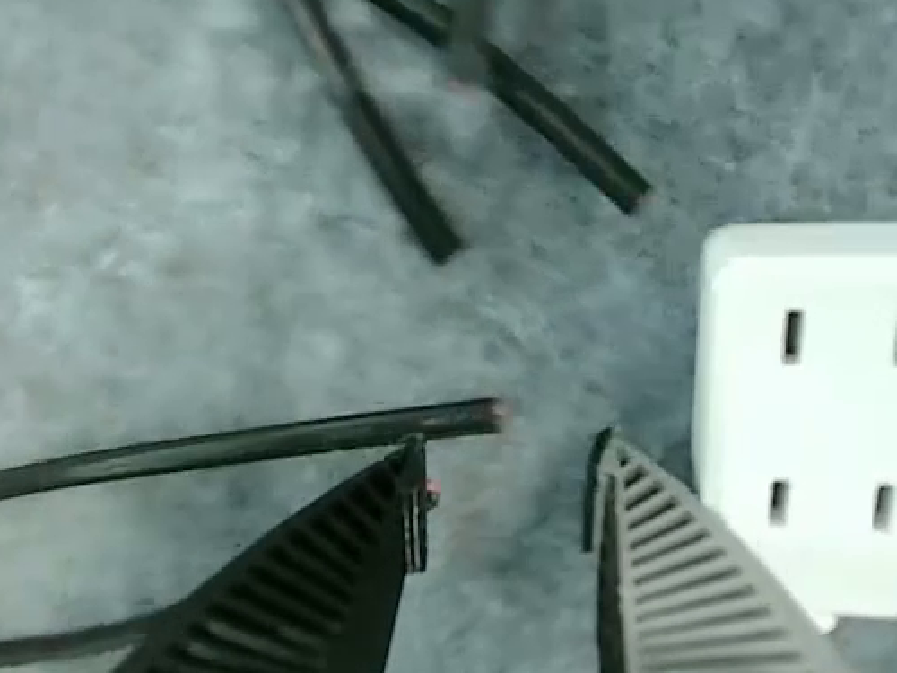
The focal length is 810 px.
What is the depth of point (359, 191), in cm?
12.1
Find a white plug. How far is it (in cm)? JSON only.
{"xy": [842, 332], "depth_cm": 9.9}
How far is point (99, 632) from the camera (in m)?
0.158
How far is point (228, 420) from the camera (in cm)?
13.8
